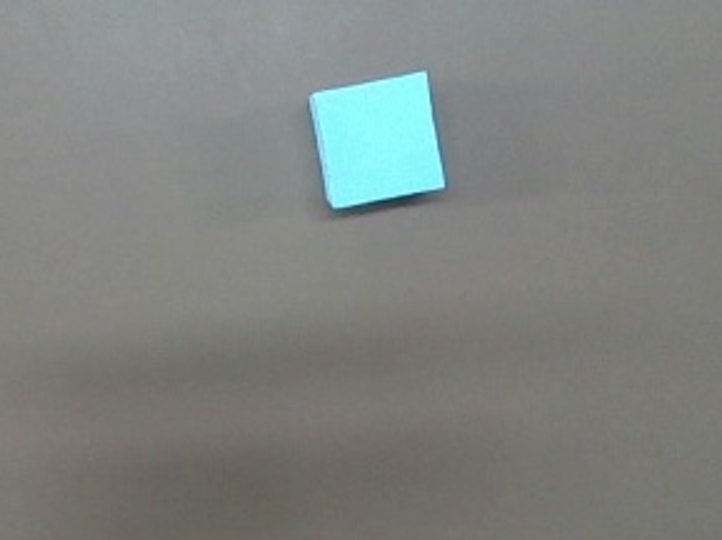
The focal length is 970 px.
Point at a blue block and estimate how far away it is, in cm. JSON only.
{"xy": [373, 126], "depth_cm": 53.0}
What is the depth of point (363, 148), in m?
0.53
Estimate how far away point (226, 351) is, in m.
0.57
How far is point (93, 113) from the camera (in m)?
0.55
